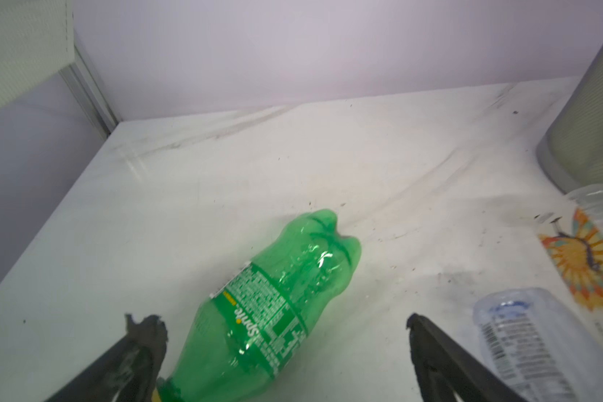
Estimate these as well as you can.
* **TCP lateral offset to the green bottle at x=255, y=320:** left by 2 centimeters
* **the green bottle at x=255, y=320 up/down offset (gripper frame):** down by 4 centimeters
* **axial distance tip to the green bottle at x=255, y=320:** 3 centimeters
